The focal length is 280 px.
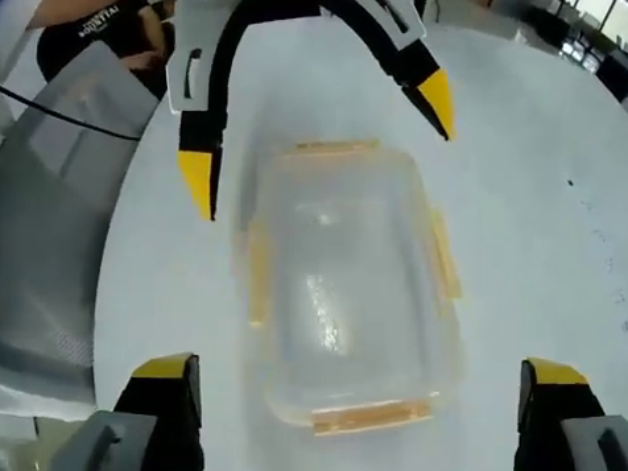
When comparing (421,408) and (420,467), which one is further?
(420,467)

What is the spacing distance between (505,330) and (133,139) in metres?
0.518

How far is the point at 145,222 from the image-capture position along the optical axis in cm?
26.3

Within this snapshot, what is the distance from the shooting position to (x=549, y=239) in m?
0.222

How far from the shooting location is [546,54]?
1.536 ft

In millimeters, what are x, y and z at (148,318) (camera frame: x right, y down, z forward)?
(-155, 74, 217)

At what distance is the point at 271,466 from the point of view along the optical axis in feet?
0.519

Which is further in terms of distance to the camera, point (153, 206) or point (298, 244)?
point (153, 206)

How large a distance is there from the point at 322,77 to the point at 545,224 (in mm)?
348

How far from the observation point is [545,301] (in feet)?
0.636

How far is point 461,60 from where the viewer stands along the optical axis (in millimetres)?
388

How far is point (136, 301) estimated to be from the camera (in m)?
0.225

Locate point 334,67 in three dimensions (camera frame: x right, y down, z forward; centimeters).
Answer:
(2.2, -25.1, 36.6)

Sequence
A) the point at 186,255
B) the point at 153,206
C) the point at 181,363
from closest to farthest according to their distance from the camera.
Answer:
the point at 181,363 → the point at 186,255 → the point at 153,206

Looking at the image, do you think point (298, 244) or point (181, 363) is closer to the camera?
point (181, 363)

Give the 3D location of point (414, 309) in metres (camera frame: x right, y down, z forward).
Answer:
(0.079, 0.059, 0.206)

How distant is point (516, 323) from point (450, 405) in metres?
0.094

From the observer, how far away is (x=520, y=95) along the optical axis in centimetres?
34.2

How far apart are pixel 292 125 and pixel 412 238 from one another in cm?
18.6

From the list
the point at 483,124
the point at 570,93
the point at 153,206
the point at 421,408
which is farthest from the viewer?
the point at 570,93

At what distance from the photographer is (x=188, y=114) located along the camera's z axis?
12.9 cm

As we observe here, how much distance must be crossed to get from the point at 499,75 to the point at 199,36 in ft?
1.679

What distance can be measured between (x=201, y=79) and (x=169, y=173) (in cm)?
20.3
